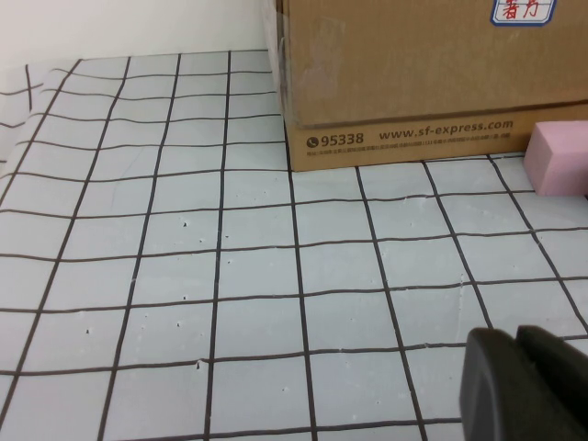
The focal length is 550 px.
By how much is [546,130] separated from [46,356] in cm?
33.7

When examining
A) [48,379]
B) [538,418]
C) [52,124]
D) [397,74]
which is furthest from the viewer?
[52,124]

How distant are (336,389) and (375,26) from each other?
201 mm

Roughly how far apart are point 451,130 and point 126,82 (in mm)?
311

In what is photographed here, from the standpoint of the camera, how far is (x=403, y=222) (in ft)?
1.202

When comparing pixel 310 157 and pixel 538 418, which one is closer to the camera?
pixel 538 418

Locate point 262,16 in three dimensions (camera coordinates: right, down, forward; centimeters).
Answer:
(-2.7, -20.5, 54.0)

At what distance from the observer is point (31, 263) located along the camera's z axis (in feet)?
1.168

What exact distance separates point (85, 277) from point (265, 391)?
14.0 cm

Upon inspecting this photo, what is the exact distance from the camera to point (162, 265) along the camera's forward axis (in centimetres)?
34.9

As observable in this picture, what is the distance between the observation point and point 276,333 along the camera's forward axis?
30.6 cm

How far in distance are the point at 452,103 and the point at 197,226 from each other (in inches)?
7.31

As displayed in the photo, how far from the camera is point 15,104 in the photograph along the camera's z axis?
1.660ft

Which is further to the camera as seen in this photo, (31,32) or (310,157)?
(31,32)

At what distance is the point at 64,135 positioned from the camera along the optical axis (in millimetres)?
464

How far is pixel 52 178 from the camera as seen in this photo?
0.421m

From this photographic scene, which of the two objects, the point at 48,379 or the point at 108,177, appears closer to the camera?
the point at 48,379

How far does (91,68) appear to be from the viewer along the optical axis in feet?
1.797

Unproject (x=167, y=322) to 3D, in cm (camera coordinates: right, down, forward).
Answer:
(-7.0, 5.3, 31.6)

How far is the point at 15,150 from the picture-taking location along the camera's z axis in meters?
0.451

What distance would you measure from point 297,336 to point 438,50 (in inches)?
7.42

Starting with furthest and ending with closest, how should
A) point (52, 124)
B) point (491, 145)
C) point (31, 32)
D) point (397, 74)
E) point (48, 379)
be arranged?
point (31, 32)
point (52, 124)
point (491, 145)
point (397, 74)
point (48, 379)

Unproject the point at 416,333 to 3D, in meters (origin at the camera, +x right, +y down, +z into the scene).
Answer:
(0.069, 0.057, 0.302)
